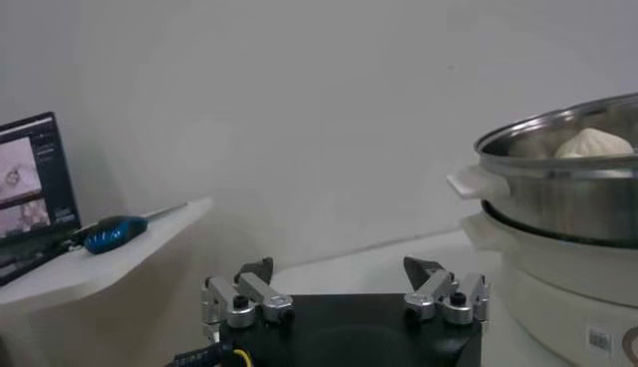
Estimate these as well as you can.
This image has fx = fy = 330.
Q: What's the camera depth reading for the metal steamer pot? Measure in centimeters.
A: 30.2 cm.
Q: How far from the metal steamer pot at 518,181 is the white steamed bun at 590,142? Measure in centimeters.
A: 16.7 cm.
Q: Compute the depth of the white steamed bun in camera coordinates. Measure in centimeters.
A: 38.5 cm.
